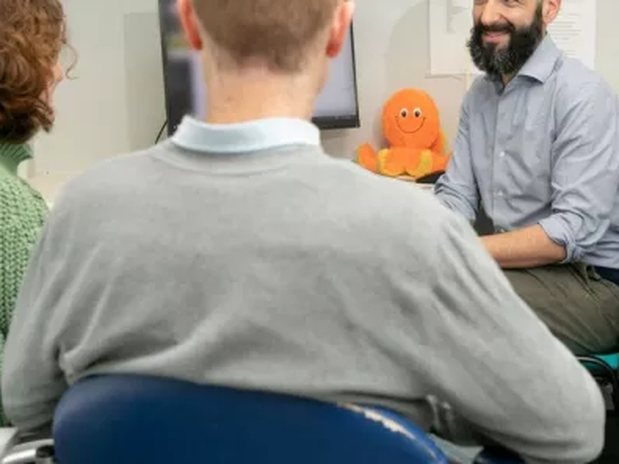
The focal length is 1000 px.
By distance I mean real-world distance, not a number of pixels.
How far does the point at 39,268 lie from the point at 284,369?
31 centimetres

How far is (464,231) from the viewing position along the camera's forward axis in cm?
96

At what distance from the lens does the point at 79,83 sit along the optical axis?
309cm

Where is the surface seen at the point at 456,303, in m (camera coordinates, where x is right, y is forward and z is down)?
(0.14, 0.94, 0.07)

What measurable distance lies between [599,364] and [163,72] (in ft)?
4.94

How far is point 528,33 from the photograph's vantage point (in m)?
2.39

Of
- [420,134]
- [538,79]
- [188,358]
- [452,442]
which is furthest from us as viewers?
[420,134]

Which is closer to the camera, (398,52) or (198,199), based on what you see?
(198,199)

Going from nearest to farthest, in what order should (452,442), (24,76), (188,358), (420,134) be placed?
(188,358) < (452,442) < (24,76) < (420,134)

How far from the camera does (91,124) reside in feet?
10.2

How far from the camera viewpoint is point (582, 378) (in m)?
1.02

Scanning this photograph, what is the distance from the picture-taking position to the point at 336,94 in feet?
9.64

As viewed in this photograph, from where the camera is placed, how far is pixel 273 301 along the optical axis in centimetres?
92

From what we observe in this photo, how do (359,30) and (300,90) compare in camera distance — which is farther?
(359,30)

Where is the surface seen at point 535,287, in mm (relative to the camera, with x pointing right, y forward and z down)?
(490, 2179, 121)

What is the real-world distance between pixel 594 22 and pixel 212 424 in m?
2.46

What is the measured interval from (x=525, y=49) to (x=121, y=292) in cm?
167

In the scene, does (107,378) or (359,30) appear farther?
(359,30)

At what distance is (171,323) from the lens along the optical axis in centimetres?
95

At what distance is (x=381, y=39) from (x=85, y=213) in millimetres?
2192

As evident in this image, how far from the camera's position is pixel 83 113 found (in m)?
3.11

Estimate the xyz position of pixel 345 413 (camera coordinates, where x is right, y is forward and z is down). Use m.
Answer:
(0.03, 0.89, 0.16)

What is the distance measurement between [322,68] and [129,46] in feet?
7.02
